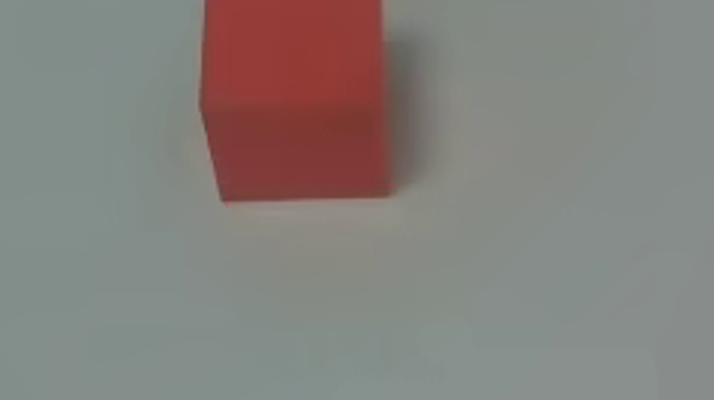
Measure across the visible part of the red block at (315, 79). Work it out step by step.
Actual size ≈ 4.0 cm
Edges: (204, 86), (387, 76)
Size in the image = √((387 − 204)² + (86 − 76)²) = 183 px
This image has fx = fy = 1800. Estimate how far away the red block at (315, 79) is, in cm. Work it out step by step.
Depth = focal length × actual size / size in the image = 1800 × 4.0 / 183 = 39.3 cm
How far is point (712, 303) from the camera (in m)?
0.391
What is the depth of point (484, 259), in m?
0.406
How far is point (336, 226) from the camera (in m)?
0.417
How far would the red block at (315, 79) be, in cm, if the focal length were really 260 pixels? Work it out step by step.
Depth = focal length × actual size / size in the image = 260 × 4.0 / 183 = 5.7 cm
